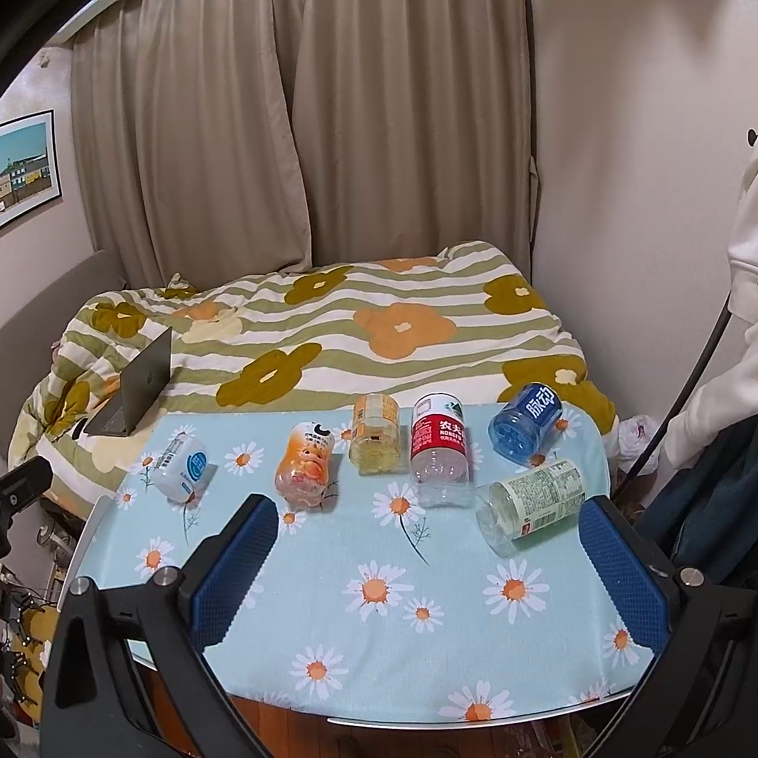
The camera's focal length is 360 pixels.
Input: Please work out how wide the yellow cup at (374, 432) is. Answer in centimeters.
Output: About 5.5 cm.
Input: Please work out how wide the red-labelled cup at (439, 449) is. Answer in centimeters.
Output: About 6.1 cm.
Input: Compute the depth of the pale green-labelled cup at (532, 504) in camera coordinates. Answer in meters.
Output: About 0.319 m.
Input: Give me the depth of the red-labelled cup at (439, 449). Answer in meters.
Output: About 0.373 m.
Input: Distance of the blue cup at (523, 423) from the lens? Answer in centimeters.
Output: About 39.8 cm.
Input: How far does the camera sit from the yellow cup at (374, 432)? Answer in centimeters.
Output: About 40.0 cm.
